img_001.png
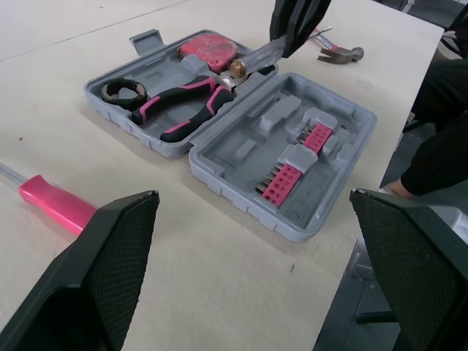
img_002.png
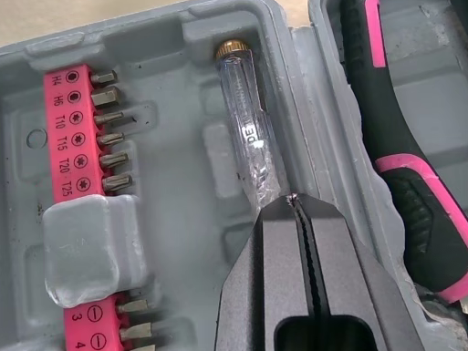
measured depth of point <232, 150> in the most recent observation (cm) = 11.8
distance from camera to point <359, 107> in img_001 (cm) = 32.2
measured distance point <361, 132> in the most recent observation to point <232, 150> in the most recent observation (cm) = 4.1
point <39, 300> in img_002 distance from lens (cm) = 12.3
